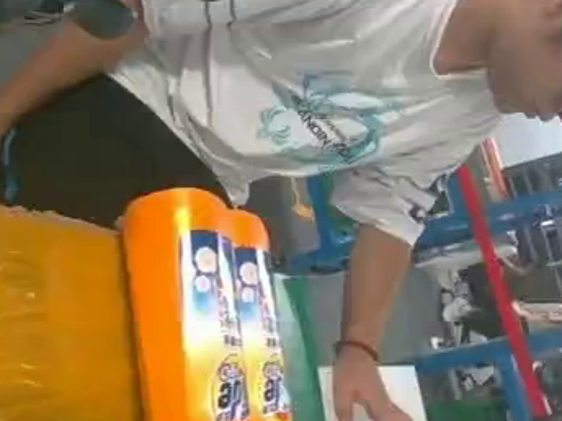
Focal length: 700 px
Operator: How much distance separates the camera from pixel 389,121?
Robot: 759 mm.
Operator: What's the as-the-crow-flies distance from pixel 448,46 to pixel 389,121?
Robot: 103 mm.
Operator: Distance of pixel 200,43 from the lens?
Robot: 744 mm.
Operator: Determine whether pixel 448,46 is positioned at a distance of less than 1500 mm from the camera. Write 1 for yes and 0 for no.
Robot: 1
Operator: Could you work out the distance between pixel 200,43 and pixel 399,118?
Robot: 230 mm.
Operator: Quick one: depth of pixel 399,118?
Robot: 758 mm.
